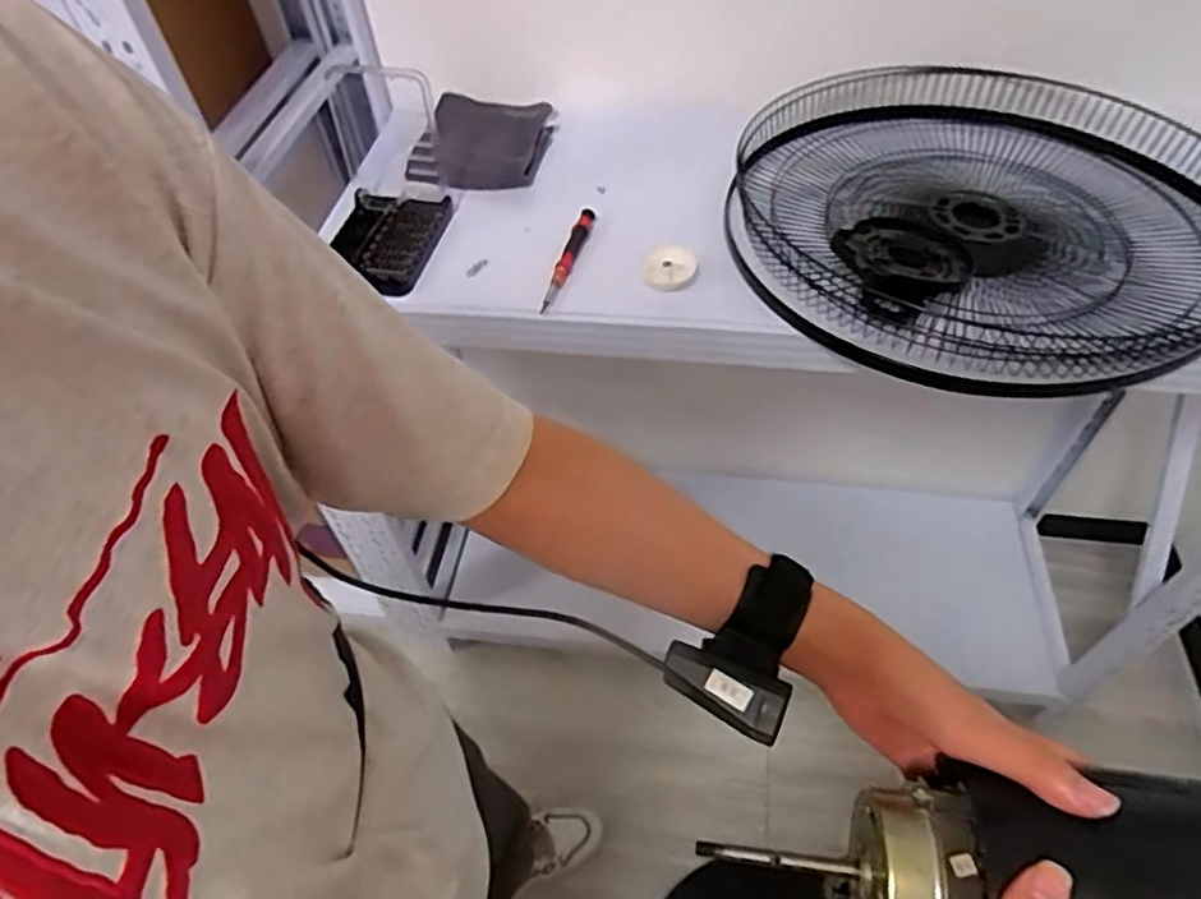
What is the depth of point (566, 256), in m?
0.788
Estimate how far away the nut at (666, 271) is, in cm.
76.9
